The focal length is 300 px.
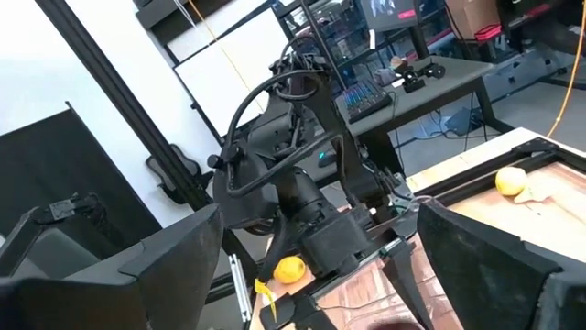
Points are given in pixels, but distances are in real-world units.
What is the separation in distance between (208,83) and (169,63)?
501 mm

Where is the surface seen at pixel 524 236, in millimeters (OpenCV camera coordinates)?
(381, 121, 497)

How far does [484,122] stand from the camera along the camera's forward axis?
2.43 m

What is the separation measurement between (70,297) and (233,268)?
0.73m

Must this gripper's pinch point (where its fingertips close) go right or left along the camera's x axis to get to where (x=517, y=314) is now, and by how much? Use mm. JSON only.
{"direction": "right", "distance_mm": 38}

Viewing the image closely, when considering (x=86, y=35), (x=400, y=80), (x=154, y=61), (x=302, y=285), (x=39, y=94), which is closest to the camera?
(x=86, y=35)

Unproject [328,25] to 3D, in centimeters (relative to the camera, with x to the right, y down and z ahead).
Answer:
(31.4, -149.2, 315.0)

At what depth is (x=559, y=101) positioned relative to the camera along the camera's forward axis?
2.26 m

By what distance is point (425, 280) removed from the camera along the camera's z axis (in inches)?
20.48

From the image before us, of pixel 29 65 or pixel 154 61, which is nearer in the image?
pixel 29 65

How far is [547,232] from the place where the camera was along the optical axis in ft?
1.58

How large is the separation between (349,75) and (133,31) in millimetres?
2329

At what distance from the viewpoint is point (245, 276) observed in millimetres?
745

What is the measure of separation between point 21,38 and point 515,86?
4.12 meters

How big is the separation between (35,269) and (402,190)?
2.08 metres

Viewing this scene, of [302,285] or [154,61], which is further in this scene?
[154,61]

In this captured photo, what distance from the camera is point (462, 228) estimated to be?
0.270 ft

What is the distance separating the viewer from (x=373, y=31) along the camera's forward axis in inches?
46.75

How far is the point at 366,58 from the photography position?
324.1 centimetres

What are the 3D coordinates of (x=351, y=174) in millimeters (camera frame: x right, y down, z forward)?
(109, 19, 618)

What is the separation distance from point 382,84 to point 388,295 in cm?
87.6

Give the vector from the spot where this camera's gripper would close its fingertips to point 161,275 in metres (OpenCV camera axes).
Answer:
(-0.041, 0.006, -0.043)

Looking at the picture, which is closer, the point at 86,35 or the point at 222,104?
the point at 86,35

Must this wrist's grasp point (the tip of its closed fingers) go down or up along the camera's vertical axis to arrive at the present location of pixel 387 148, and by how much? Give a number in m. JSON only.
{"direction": "up", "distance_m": 0.074}

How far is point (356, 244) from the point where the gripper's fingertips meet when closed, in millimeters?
187

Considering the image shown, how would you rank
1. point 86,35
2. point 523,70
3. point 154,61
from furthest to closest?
point 154,61
point 523,70
point 86,35

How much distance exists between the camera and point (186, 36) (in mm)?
3223
